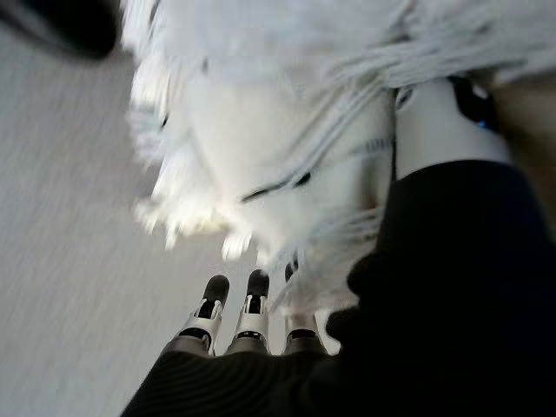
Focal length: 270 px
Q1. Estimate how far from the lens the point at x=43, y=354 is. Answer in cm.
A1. Depth: 23.3 cm.

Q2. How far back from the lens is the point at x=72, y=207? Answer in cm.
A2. It's 22.6 cm away.

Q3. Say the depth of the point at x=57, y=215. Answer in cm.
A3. 22.3 cm.

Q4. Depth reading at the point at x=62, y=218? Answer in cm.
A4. It's about 22.4 cm away.

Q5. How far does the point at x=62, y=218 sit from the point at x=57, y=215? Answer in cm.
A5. It comes to 0.5 cm.

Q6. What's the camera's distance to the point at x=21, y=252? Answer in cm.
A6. Roughly 21.7 cm.

